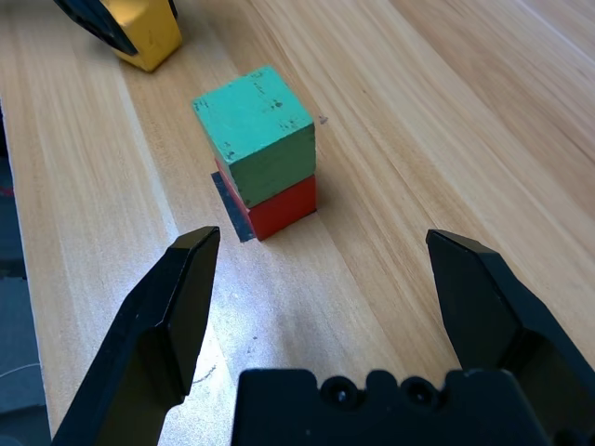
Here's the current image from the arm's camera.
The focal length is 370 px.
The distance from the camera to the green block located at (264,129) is 15.0 cm.
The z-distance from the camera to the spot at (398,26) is 28.3 cm.
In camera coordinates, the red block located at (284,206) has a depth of 19.5 cm.
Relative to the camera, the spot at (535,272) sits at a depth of 19.5 cm.
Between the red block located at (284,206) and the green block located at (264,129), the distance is 5.4 cm.
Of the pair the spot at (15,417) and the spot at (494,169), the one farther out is the spot at (15,417).
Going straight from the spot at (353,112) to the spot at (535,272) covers 14.5 cm.
